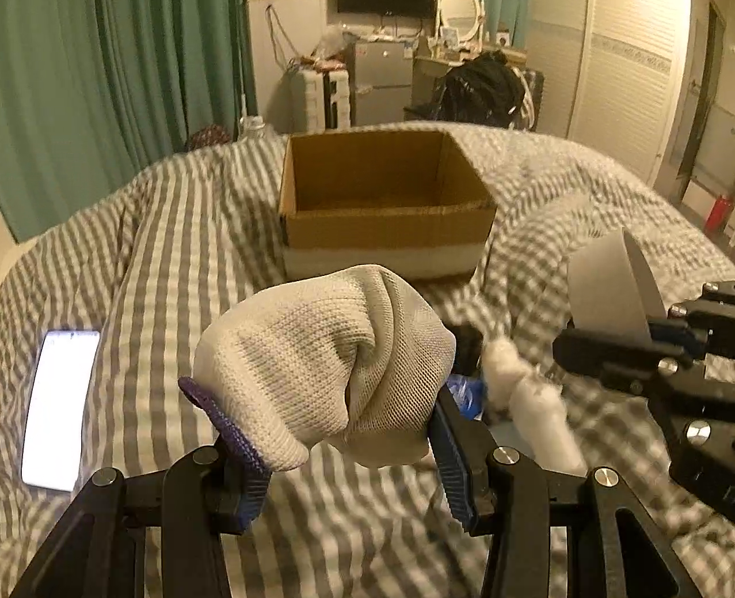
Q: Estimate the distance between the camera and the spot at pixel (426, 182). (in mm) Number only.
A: 502
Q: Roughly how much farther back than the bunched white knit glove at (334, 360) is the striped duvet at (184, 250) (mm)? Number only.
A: 210
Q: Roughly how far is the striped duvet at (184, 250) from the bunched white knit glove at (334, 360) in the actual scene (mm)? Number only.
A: 275
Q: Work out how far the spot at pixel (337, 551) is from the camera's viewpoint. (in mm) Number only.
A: 161
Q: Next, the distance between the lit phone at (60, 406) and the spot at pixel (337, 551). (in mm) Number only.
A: 261
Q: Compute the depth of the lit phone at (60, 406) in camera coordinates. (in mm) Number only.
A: 212
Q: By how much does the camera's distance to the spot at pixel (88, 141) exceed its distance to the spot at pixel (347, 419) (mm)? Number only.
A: 1007
